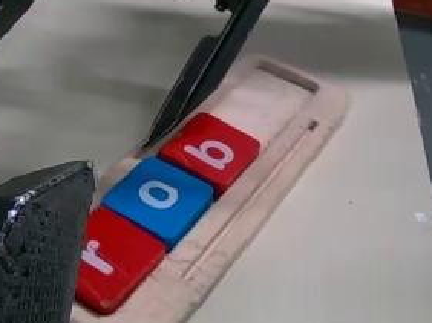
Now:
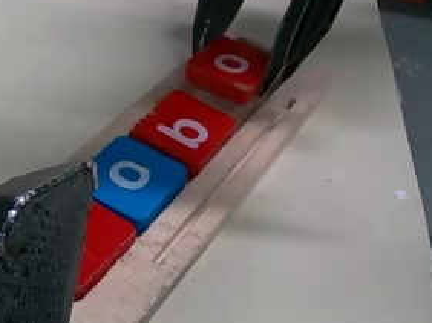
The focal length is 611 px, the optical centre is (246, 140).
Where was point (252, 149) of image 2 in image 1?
[275, 169]
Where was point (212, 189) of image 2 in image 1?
[237, 208]
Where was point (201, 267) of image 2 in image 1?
[226, 283]
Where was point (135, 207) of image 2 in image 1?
[164, 225]
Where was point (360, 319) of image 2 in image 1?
out of view
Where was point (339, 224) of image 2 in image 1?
[359, 244]
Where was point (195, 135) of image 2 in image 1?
[221, 156]
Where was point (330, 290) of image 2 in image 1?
[350, 308]
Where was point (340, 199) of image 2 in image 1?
[361, 220]
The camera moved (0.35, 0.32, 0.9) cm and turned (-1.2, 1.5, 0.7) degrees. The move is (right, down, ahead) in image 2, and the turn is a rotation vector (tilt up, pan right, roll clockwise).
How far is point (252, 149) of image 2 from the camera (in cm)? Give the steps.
Match in image 1: (275, 169)
Lens distortion: small
With the camera's turn undone = (275, 169) rotated by (1.2, -1.5, -0.7) degrees = (259, 156)
Shift in x = 259 - 252 = 7 px, too small to triangulate
Estimated depth ~ 26.3 cm
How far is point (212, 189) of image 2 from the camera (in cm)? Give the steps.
Match in image 1: (237, 208)
Lens distortion: small
With the camera's turn undone = (237, 208) rotated by (1.2, -1.5, -0.7) degrees = (222, 195)
Shift in x = 222 - 212 = 10 px
Pixels from centre = 222 - 246 = -24 px
Depth = (focal length * move right - pixels from centre * move ahead) / shift = (611 * 0.35 - (-24) * 0.9) / 10 = (213.85 - (-21.6)) / 10 = 235.45 / 10 = 23.5 cm
